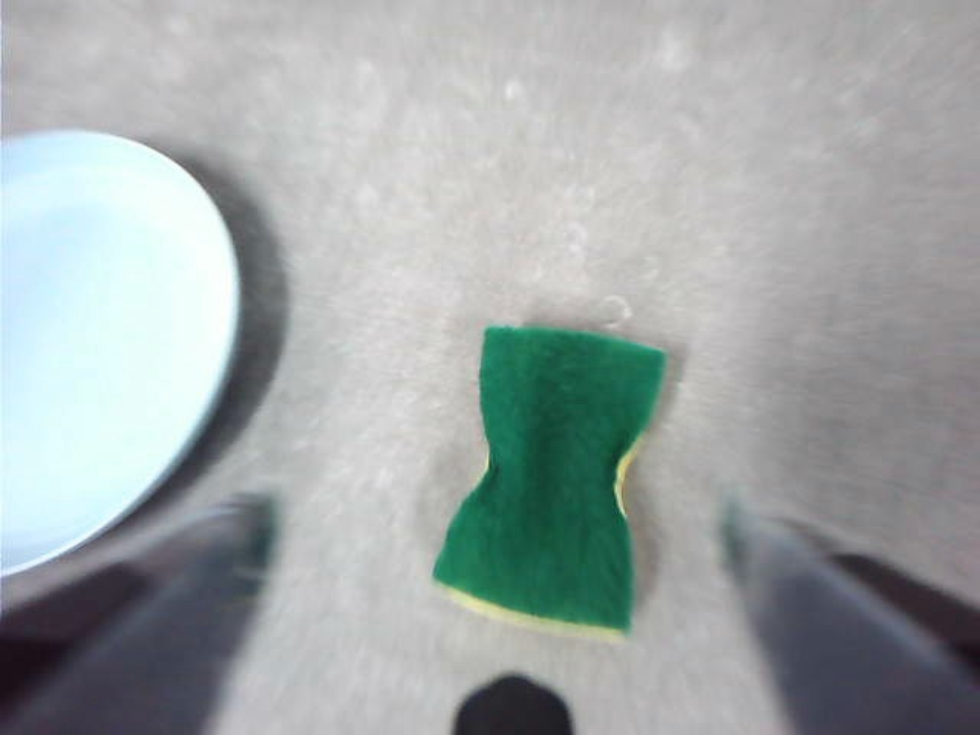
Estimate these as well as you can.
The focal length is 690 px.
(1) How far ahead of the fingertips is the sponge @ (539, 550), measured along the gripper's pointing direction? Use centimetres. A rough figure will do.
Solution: 8
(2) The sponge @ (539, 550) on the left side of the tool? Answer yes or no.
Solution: no
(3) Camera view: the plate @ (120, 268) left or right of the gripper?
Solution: left
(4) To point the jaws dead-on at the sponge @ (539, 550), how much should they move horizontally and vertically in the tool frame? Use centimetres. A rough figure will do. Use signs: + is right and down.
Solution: (1, 7)
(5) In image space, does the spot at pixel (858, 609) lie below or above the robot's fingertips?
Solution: below
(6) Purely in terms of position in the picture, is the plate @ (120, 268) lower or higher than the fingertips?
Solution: higher
